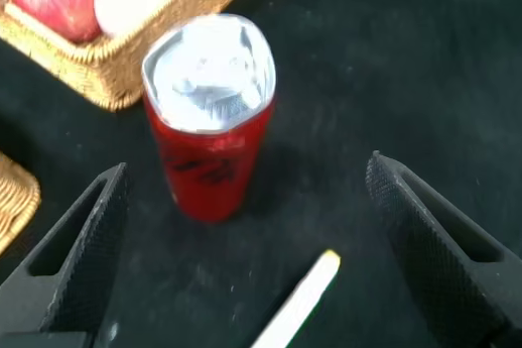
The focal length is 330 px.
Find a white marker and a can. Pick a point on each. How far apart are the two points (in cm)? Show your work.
White marker: at (276, 336), depth ≈ 22.4 cm
Can: at (207, 66), depth ≈ 13.1 cm
Difference in the image plane ≈ 16.0 cm
Depth difference = 22.4 - 13.1 = 9.3 cm
Distance = √(difference in the image plane² + depth difference²) = √(16.0² + 9.3²) = 18.5 cm
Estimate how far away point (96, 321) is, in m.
0.09
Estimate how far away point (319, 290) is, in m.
0.24
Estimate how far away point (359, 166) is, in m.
0.28
